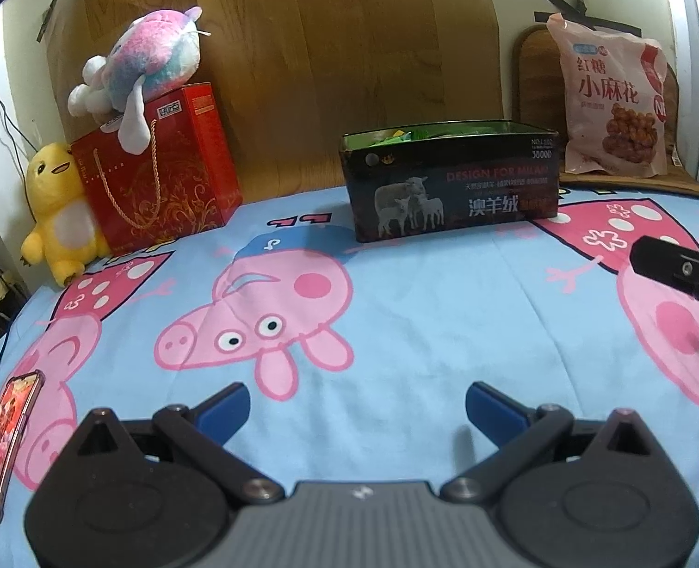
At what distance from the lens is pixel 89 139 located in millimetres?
339

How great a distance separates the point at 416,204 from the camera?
0.283 m

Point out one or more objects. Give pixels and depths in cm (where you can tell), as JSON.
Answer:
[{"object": "yellow duck plush", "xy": [58, 214]}, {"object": "pastel plush", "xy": [140, 80], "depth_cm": 29.2}, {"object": "pink snack bag", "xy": [613, 112], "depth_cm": 31.3}, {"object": "red gift bag", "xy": [159, 172], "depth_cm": 37.9}, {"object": "phone", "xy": [7, 441]}, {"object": "black open-topped tin box", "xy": [451, 184], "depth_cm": 27.4}]

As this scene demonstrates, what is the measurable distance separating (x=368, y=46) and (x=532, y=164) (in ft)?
0.928

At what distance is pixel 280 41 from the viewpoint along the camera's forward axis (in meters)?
0.385

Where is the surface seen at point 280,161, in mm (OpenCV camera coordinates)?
(-105, -187, 495)

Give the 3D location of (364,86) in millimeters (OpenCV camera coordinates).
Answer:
(19, -276, 424)

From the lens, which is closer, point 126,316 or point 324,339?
point 324,339

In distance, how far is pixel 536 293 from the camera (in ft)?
0.671

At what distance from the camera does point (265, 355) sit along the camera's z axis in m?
0.205

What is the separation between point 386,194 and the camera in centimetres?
27.9

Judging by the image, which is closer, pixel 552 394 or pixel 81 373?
pixel 552 394

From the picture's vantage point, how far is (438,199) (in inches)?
11.05

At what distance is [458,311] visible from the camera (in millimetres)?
206

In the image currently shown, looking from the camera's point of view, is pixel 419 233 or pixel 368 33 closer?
pixel 419 233

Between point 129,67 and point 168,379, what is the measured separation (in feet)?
1.156

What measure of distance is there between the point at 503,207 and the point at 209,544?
0.313m

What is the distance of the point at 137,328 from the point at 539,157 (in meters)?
0.383
